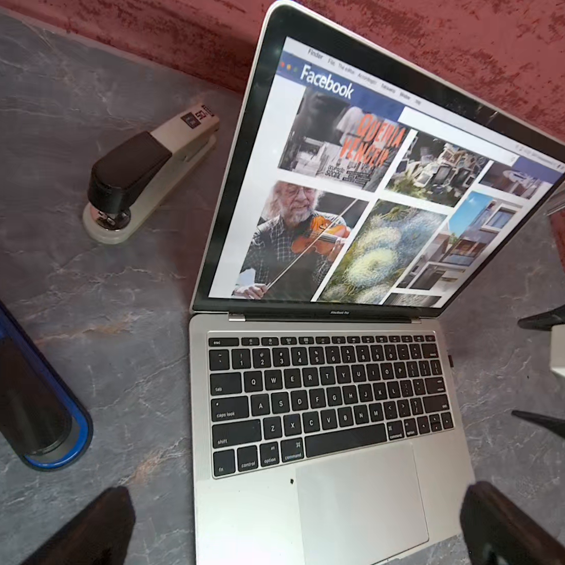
vertical end effector jog to the laptop in wrist frame: 2 inches up
jaw tips to the laptop forward along the gripper's pointing direction: 8 inches
